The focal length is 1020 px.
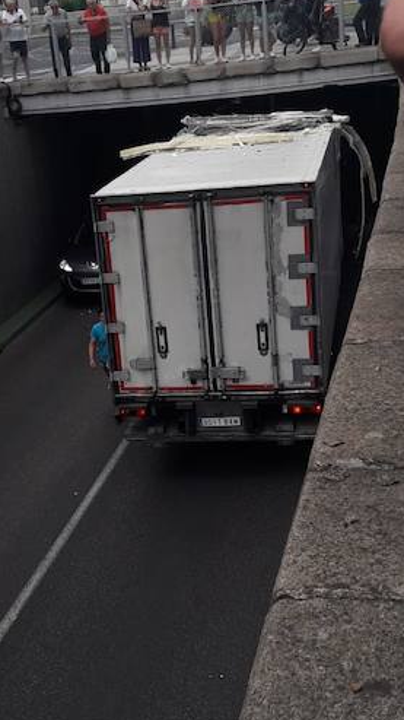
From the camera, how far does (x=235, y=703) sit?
8.56 m

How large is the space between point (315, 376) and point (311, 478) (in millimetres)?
7673

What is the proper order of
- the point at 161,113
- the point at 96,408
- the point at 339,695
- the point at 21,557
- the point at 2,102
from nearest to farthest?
the point at 339,695 < the point at 21,557 < the point at 96,408 < the point at 2,102 < the point at 161,113

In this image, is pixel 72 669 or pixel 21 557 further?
pixel 21 557

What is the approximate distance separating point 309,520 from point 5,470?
33.6 ft

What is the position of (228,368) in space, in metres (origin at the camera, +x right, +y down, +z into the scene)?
(0.31, 0.10, 12.29)

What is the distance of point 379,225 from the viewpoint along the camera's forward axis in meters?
8.89

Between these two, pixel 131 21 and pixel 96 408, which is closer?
pixel 96 408

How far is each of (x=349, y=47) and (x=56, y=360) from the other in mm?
9535

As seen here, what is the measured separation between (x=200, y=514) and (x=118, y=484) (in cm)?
148

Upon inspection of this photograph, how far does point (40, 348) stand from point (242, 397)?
8090 mm

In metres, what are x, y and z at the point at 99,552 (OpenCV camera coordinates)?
(-1.14, 2.14, 11.38)

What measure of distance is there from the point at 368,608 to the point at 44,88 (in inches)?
834

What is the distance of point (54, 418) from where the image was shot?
51.1 feet

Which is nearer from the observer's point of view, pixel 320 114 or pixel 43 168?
pixel 320 114

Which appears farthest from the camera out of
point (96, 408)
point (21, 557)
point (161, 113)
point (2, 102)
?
point (161, 113)

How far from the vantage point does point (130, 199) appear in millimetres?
11923

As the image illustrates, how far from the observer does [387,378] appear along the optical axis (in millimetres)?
5340

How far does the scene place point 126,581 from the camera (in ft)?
35.2

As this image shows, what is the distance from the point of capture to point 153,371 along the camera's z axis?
12.5m

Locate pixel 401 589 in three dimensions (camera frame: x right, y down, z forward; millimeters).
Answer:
(665, 762, 3453)

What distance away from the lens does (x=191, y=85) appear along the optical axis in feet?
74.5

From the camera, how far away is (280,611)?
11.3 feet
